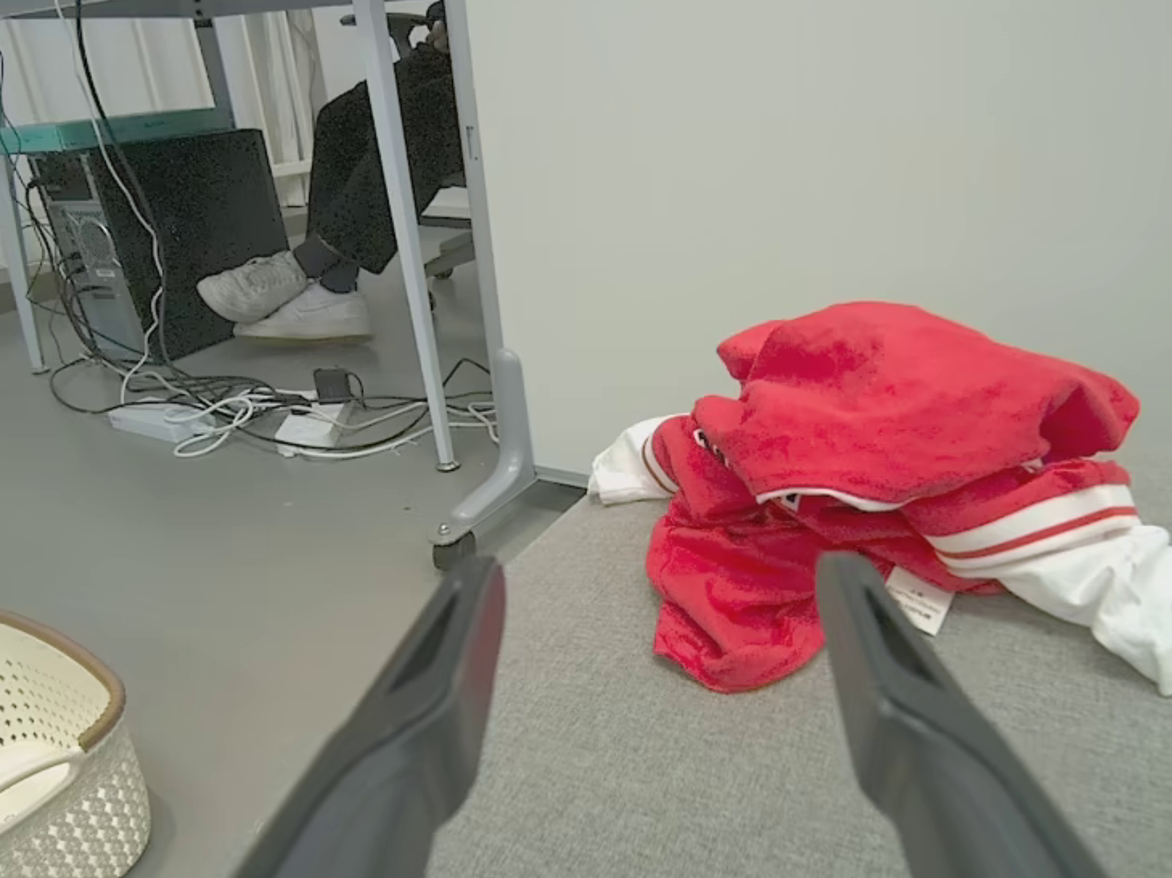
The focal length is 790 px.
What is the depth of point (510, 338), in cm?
102.2
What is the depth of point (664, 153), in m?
0.835
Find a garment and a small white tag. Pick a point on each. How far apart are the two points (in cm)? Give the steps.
Garment: at (904, 444), depth ~ 26.4 cm
Small white tag: at (931, 594), depth ~ 30.5 cm
Offset across the image ~ 5.8 cm
Depth offset = 30.5 - 26.4 = 4.1 cm
Straight-line distance = sqrt(offset across the image**2 + depth offset**2) = sqrt(5.8**2 + 4.1**2) = 7.1 cm
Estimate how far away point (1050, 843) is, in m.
0.065
